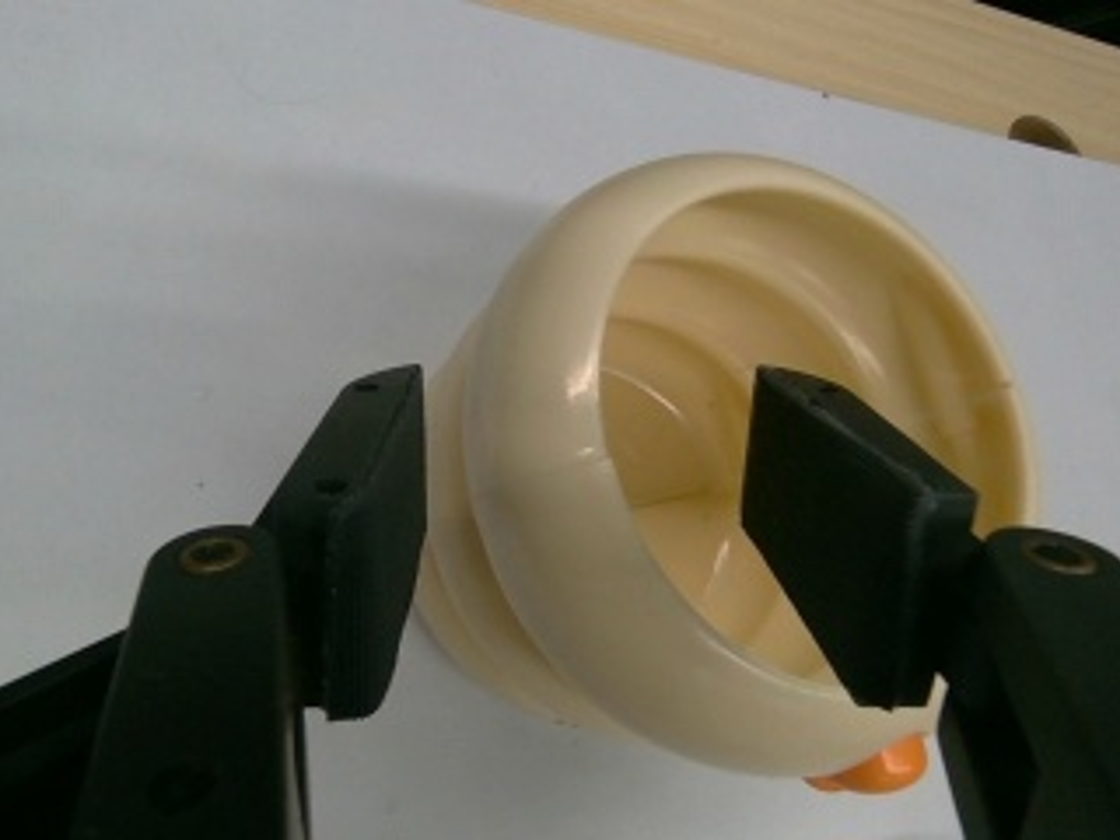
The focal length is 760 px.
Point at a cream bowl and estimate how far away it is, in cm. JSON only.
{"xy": [701, 316], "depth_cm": 16.8}
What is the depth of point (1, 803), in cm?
6.1
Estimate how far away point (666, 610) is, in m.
0.098
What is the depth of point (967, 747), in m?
0.072
